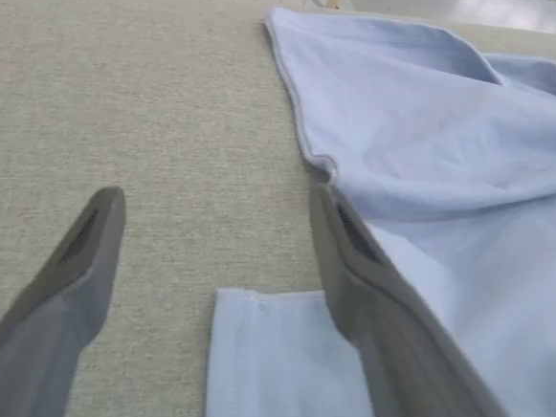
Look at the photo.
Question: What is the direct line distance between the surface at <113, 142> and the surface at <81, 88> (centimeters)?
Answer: about 4.6 centimeters

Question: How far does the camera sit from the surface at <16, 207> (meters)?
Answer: about 0.194 meters

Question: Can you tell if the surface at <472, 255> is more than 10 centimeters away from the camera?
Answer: yes

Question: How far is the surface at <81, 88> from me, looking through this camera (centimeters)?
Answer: about 24.7 centimeters

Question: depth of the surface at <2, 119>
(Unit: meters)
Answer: about 0.219 meters

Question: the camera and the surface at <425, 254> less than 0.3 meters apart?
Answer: yes

